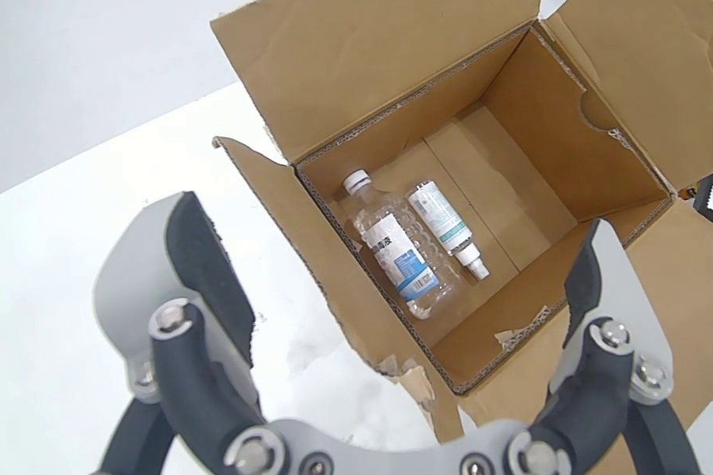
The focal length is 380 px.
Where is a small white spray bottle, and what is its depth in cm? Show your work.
Pixel: (445, 228)
Endpoints: (417, 186), (486, 277)
Size in the image = √((486 - 417)² + (277 - 186)²) = 114 px
Actual size ≈ 14.0 cm
Depth = focal length · actual size / size in the image = 380 · 14.0 / 114 = 46.7 cm
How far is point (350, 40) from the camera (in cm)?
28.6
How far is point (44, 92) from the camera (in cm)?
100.1
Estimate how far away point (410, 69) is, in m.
0.336
